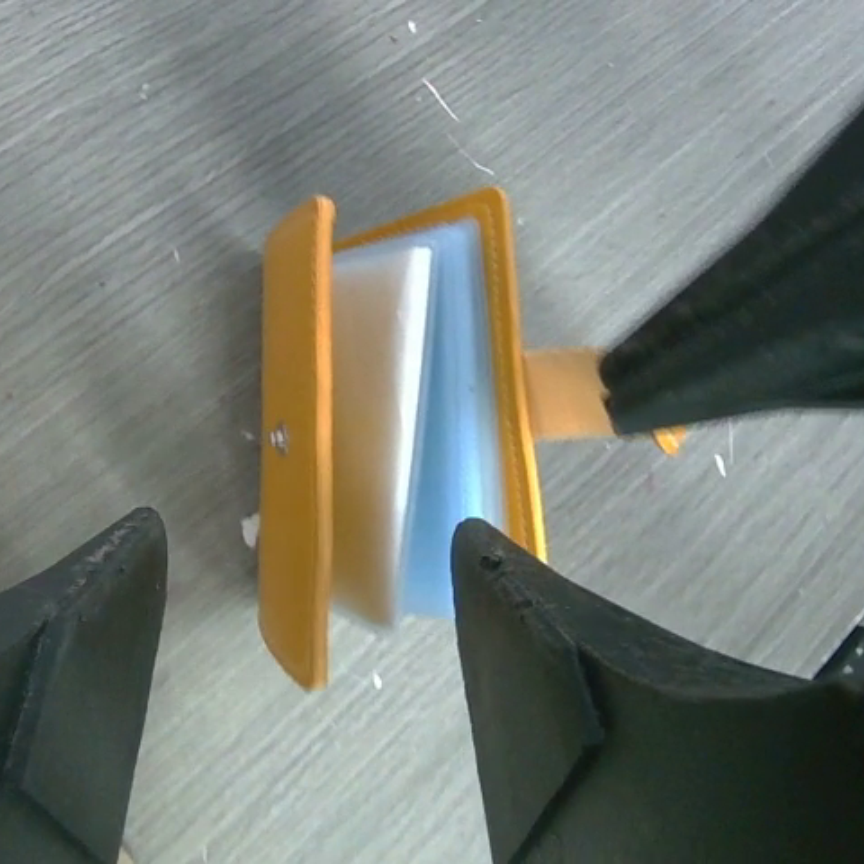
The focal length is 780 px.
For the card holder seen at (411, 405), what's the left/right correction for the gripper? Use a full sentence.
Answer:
To be in line with the card holder seen at (411, 405), the fingertips should slide 2.4 centimeters to the right.
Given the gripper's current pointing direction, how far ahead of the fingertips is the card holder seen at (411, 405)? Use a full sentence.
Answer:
Looking down the gripper's axis, the fingertips are behind the card holder seen at (411, 405) by 4.1 centimeters.
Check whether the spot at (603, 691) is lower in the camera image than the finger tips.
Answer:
Yes.
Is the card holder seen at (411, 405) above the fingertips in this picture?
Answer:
Yes.
